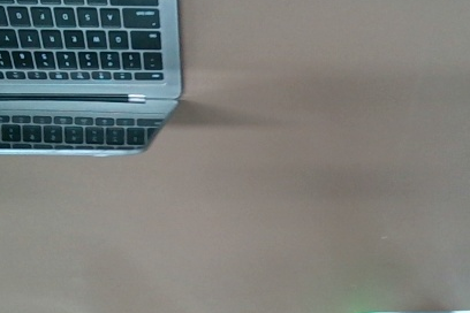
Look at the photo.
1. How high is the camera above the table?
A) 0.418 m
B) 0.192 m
A)
